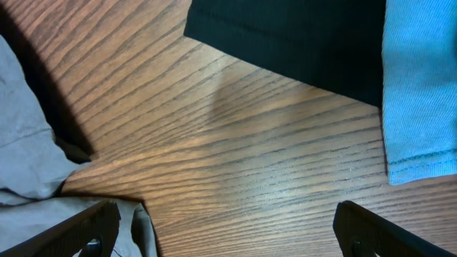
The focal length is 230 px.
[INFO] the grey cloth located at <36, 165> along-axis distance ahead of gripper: 113 millimetres
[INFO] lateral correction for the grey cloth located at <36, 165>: left
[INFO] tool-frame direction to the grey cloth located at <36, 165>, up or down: down
